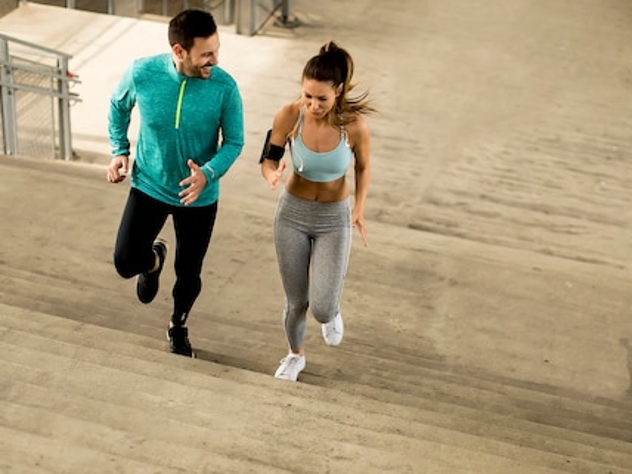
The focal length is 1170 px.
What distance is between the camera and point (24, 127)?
409 inches

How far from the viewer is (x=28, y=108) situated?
10373 mm

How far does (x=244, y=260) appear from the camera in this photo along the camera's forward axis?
23.0 ft

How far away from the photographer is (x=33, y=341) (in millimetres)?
4608

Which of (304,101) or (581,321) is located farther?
(581,321)

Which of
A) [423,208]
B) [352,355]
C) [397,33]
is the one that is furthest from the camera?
[397,33]

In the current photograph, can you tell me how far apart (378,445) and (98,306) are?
2.40 meters

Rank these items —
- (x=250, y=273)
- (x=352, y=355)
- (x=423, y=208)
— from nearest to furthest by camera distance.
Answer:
(x=352, y=355) → (x=250, y=273) → (x=423, y=208)

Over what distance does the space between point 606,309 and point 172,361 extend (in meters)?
3.27

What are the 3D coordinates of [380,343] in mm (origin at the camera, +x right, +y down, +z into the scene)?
(342, 566, 6227)

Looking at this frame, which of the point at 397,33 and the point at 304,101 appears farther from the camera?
the point at 397,33

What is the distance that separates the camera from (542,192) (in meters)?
10.7

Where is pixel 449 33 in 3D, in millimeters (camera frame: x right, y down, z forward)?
(1666, -2541, 14597)

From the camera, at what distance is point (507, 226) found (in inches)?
390

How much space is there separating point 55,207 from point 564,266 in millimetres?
3472

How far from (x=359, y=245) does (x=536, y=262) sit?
4.59 ft

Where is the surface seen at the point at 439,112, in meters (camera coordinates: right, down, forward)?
(1.30, -1.31, 12.37)

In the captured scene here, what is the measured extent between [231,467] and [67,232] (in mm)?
3447

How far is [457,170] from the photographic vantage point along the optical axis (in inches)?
434

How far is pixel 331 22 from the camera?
48.2ft

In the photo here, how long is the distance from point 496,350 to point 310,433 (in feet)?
8.01

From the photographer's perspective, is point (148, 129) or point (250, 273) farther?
point (250, 273)

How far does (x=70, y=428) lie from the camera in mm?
3893
